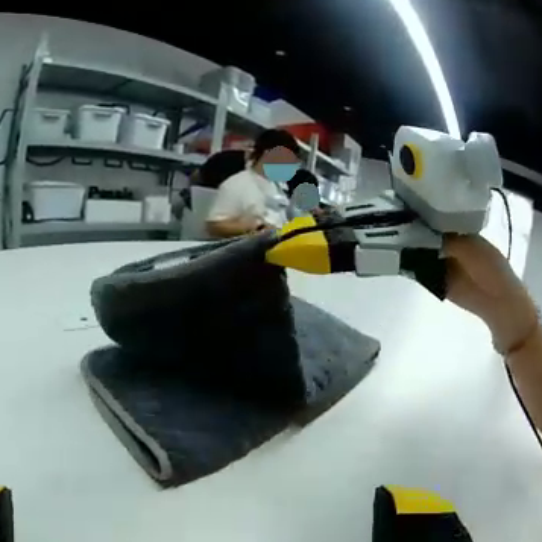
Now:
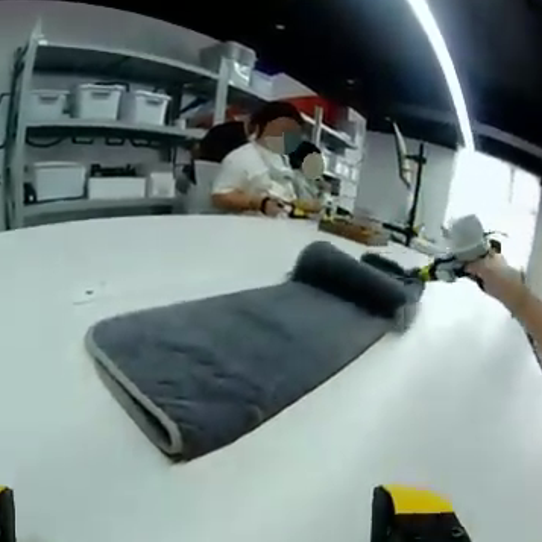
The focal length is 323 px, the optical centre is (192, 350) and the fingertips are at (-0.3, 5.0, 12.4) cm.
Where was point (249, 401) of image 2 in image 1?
[237, 430]
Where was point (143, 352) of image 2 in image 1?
[136, 382]
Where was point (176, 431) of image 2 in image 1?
[166, 460]
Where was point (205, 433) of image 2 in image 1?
[194, 461]
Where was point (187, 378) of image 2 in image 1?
[178, 408]
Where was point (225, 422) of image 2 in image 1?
[214, 451]
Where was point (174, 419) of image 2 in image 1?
[165, 448]
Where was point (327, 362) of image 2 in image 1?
[317, 391]
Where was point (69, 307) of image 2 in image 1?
[62, 332]
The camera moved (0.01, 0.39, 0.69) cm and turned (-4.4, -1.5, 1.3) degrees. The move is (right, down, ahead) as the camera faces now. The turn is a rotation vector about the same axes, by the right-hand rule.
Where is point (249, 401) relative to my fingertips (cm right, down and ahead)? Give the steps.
Match in image 1: (237, 430)
Lens distortion: small
Corrected for the turn = (237, 430) rotated by (4.4, 1.5, -1.3) degrees = (246, 403)
Parallax in x = 246 - 249 = -3 px, too small to triangulate
Depth by eye ~ 20.8 cm
Right of the camera = (x - centre x) * depth / focal length = (249 - 192) * 20.8 / 323 = 3.7 cm
Down from the camera = (y - centre y) * depth / focal length = (401 - 350) * 20.8 / 323 = 3.3 cm
From the fingertips = (right, down, depth) - fingertips = (3.7, 3.3, 20.8) - (-0.3, 5.0, 12.4) = (4.0, -1.7, 8.4) cm
Between the fingers? no
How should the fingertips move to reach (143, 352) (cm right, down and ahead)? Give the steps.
Match in image 1: (136, 382)
Lens distortion: small
Corrected for the turn = (136, 382) rotated by (4.4, 1.5, -1.3) degrees = (145, 358)
Parallax in y = 358 - 352 = 6 px, too small to triangulate
Depth by eye ~ 25.0 cm
Right of the camera = (x - centre x) * depth / focal length = (143 - 192) * 25.0 / 323 = -3.8 cm
Down from the camera = (y - centre y) * depth / focal length = (352 - 350) * 25.0 / 323 = 0.2 cm
From the fingertips = (right, down, depth) - fingertips = (-3.8, 0.2, 25.0) - (-0.3, 5.0, 12.4) = (-3.5, -4.8, 12.6) cm
Between the fingers? no
